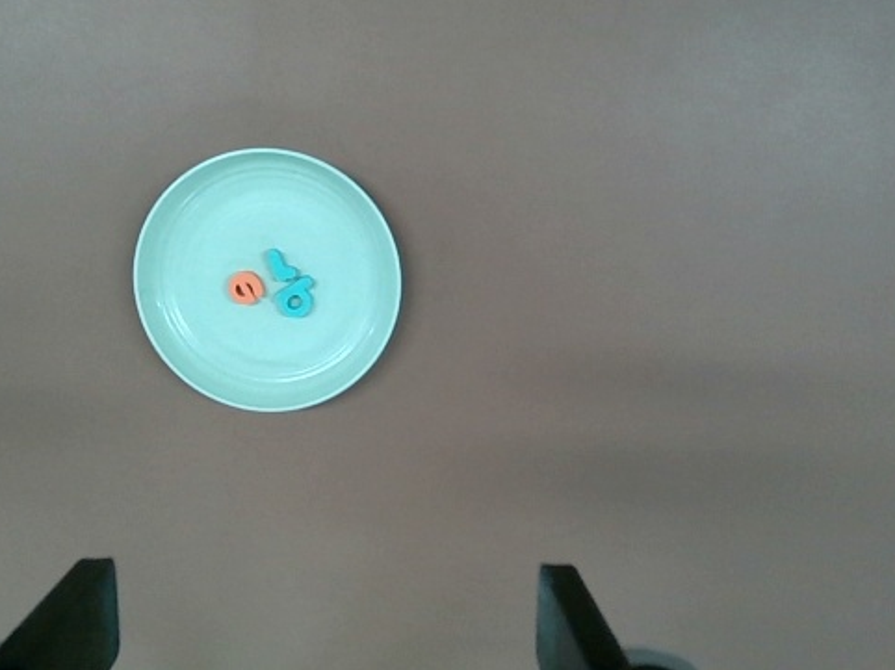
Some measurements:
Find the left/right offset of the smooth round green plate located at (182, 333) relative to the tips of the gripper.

left 13.9 cm

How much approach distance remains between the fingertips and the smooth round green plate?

39.6 cm

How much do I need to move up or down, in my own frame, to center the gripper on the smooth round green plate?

up 0.3 cm

